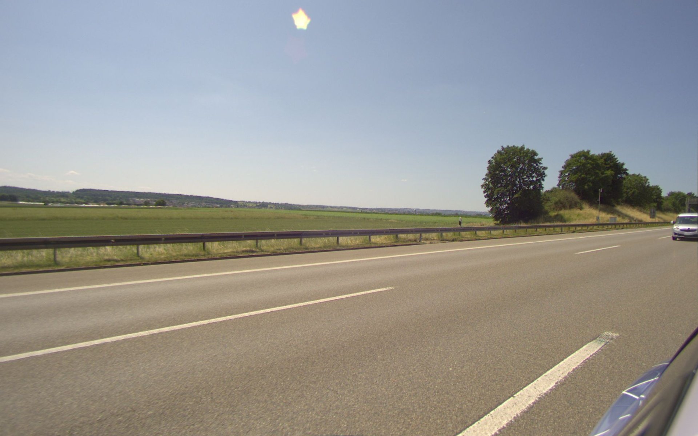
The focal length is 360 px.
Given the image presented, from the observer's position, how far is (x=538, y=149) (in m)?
57.5

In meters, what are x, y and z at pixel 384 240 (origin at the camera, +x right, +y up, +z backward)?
(2.01, -1.30, -18.21)

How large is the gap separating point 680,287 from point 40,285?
1327 centimetres

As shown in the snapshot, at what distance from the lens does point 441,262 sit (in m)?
11.3

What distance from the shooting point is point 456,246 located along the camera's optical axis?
673 inches

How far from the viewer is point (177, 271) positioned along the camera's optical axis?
936 cm

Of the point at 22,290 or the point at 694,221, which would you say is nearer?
the point at 22,290

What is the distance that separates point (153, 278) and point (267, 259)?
3.87 meters

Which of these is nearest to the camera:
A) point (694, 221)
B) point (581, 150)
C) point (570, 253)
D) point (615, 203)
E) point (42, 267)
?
point (42, 267)

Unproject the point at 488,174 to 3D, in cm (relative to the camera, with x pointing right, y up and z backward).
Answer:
(2558, 679, -6427)

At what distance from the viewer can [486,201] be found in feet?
211

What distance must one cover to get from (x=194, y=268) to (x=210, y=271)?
0.76 meters

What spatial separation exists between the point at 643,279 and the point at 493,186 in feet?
180

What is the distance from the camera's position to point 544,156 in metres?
58.2

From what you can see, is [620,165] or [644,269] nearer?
[644,269]

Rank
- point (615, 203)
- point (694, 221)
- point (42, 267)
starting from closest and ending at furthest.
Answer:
point (42, 267) < point (694, 221) < point (615, 203)

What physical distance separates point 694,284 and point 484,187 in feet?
188

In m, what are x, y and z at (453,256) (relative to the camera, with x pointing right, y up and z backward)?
(3.92, -1.47, -13.01)

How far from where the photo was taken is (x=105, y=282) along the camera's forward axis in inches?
307

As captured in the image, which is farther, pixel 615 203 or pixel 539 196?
pixel 615 203

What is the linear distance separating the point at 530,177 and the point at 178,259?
5812 cm

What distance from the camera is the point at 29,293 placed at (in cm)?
661

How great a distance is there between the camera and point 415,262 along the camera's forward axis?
441 inches
